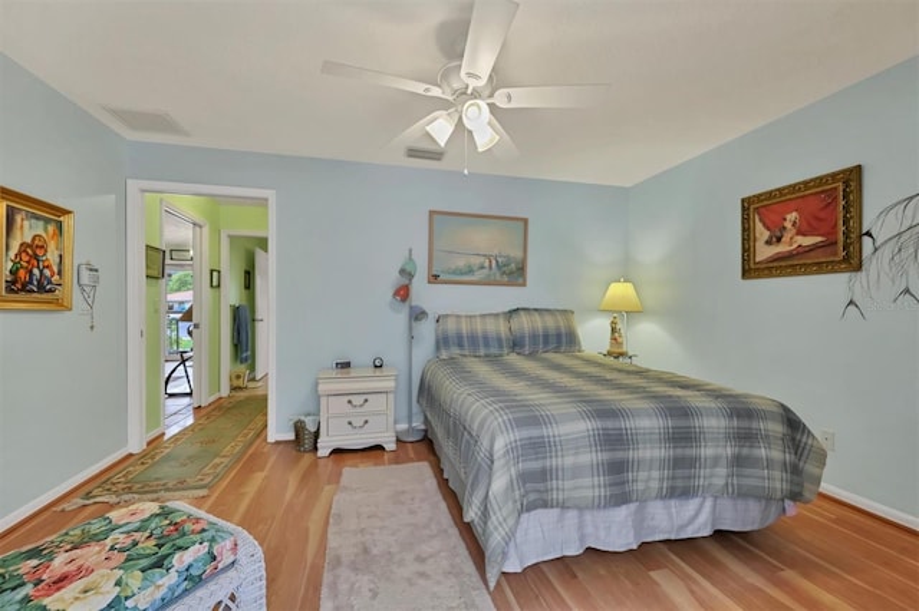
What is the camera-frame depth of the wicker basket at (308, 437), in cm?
293.4
